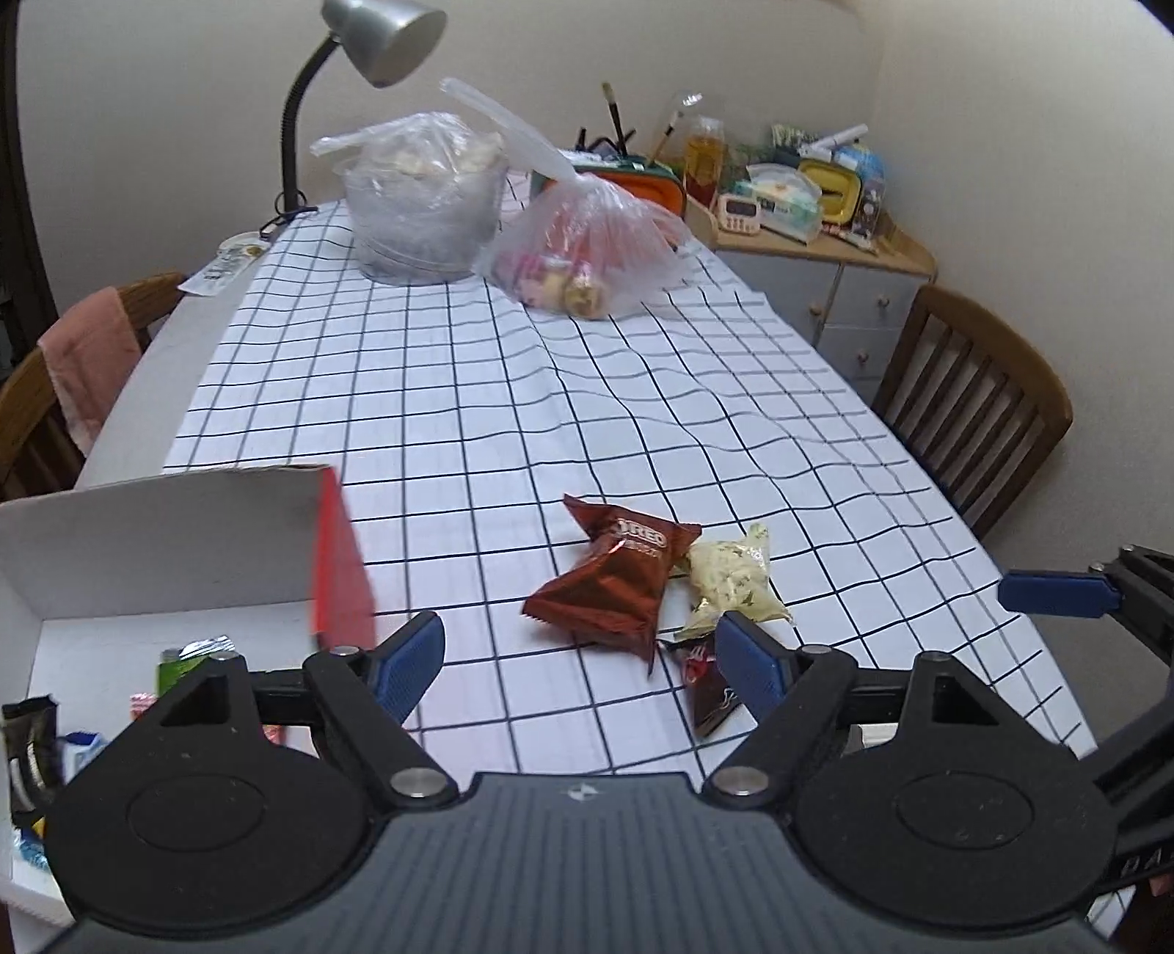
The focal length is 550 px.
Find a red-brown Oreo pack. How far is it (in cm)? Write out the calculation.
Location: (609, 597)
Endpoints: (587, 636), (633, 511)
Size in pixels = sqrt((633 - 587)^2 + (636 - 511)^2) = 133 px
True size ≈ 7.4 cm
Distance from the camera = focal length * true size / size in pixels = 550 * 7.4 / 133 = 30.6 cm
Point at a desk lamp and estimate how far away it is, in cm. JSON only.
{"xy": [385, 37], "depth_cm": 46.8}
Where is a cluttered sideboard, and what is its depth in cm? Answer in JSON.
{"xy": [845, 296], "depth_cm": 91.8}
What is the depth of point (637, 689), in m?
0.293
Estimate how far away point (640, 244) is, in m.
0.541
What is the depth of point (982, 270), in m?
0.821
